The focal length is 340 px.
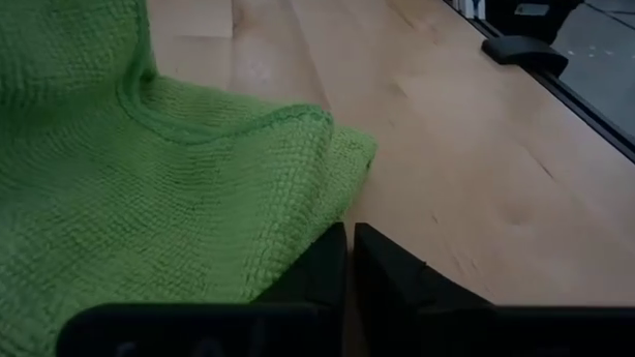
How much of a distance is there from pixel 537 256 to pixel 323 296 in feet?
0.327

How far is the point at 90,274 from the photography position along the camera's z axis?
0.289 feet

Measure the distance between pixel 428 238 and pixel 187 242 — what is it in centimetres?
8.1

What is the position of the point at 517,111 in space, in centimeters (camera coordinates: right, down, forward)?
(11.6, -3.9, 19.1)

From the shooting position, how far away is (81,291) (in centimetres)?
8.4

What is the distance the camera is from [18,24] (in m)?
0.090

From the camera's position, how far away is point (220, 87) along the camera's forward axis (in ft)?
0.569

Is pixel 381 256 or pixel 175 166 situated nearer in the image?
pixel 381 256

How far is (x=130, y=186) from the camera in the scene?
109 mm

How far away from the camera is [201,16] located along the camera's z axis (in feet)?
0.763

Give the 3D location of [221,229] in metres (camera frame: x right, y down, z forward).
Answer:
(-0.028, 0.015, 0.098)

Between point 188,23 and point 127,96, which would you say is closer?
point 127,96

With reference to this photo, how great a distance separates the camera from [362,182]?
0.437 feet

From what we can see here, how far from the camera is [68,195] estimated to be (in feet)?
0.327

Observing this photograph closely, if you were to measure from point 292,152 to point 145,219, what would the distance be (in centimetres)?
4.9

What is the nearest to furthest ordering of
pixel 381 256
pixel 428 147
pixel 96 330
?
1. pixel 96 330
2. pixel 381 256
3. pixel 428 147

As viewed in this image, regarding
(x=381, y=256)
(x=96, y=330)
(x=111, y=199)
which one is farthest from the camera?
(x=111, y=199)

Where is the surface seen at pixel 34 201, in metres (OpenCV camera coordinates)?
(-0.079, 0.006, 0.094)

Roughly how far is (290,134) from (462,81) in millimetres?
151

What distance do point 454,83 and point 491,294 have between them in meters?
0.142

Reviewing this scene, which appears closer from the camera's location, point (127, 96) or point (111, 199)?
point (111, 199)

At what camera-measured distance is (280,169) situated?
100 millimetres
